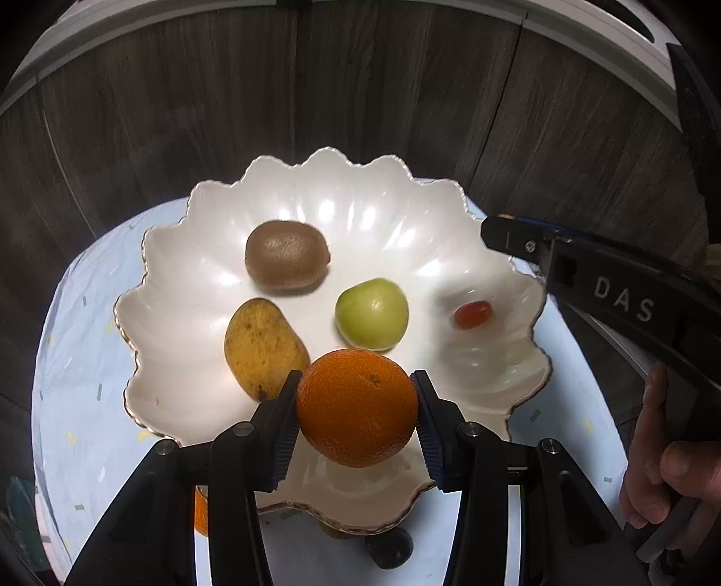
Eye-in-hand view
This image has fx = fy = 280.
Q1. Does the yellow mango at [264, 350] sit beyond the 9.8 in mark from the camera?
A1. No.

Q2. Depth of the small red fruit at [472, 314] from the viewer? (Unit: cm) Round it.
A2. 19 cm.

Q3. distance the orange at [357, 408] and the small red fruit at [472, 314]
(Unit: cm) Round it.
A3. 14 cm.

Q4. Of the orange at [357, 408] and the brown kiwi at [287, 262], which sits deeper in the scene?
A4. The brown kiwi.

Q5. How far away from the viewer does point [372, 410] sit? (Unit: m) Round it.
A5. 0.08 m.

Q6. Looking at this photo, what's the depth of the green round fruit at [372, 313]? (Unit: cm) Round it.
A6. 16 cm.

